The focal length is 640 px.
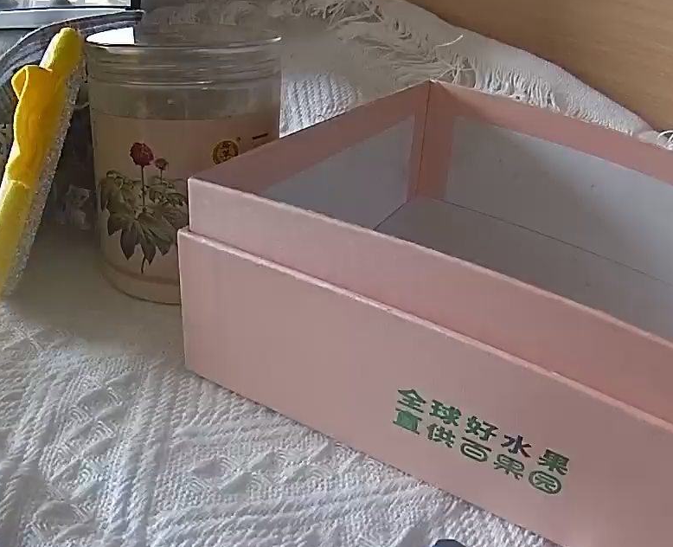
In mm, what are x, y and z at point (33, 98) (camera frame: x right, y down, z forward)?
(-89, -57, 177)

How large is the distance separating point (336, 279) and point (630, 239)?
0.199 metres

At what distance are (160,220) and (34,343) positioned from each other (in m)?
0.063

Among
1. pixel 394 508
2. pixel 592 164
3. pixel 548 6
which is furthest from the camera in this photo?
pixel 548 6

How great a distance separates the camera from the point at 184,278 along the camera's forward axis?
0.606 ft

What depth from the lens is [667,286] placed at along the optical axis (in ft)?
0.956

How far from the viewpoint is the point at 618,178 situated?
289 millimetres

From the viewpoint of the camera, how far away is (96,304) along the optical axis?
0.235m

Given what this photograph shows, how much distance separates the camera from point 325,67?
0.377 m

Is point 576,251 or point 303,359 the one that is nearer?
point 303,359

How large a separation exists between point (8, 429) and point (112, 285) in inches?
3.51

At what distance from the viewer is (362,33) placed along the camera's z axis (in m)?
0.381

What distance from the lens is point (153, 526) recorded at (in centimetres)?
14.4

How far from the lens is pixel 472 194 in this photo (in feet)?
1.081

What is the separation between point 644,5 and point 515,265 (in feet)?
0.628

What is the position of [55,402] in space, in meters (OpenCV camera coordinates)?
(-0.085, 0.038, 0.180)

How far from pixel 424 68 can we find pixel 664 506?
11.64 inches

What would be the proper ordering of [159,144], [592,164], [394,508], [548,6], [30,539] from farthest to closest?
[548,6], [592,164], [159,144], [394,508], [30,539]

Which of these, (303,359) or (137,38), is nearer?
(303,359)

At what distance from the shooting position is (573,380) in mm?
137

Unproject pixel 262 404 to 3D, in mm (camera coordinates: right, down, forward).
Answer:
(-22, 40, 192)

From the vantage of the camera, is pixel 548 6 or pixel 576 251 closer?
pixel 576 251

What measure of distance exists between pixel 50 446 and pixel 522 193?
24.7 centimetres
